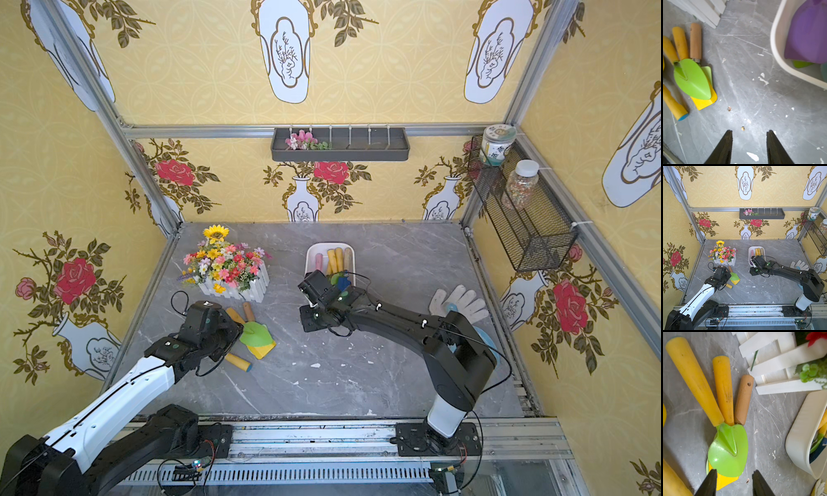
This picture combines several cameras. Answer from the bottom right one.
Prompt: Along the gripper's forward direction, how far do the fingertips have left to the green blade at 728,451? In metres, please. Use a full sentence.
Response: The fingertips would come level with the green blade at 728,451 after a forward move of 0.047 metres.

